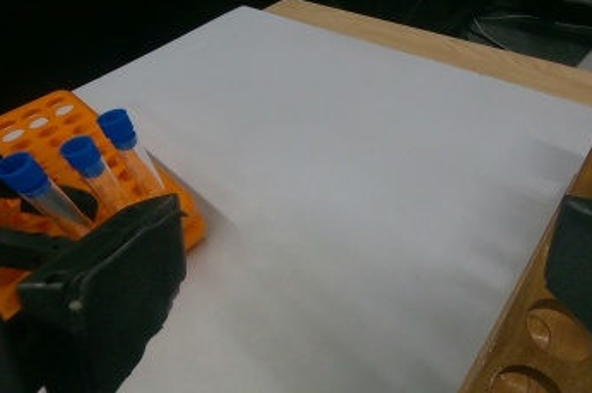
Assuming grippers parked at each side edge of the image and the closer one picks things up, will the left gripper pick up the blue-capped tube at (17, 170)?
yes

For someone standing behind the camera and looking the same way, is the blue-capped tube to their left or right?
left

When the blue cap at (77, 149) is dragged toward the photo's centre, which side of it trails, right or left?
left

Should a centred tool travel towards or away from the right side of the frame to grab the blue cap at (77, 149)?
away from

